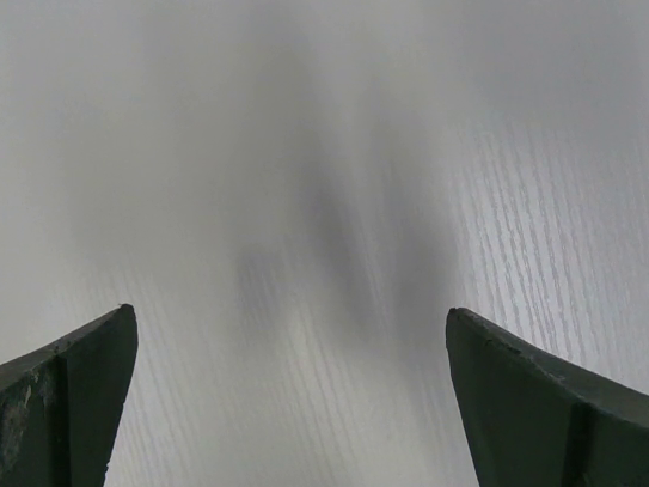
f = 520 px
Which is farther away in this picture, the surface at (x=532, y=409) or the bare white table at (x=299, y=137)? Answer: the bare white table at (x=299, y=137)
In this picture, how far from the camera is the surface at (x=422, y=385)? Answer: around 8.2 inches
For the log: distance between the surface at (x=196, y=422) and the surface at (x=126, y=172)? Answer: around 4.4 inches
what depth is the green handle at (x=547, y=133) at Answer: I can't answer that: there isn't a green handle in the photo.
